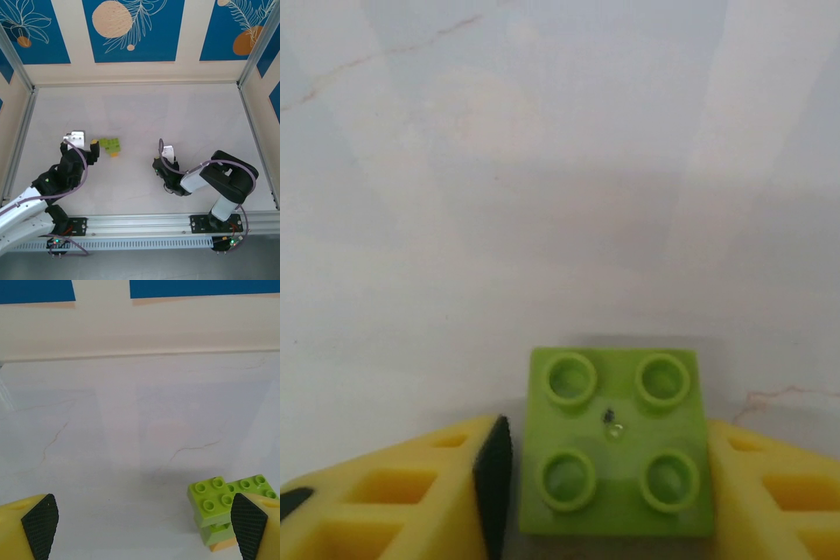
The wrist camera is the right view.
(1) Distance from the end of the fingers to the square lime-green four-stud brick @ 617,443, please. Give it in mm. Leave out the unit.
Solution: 17
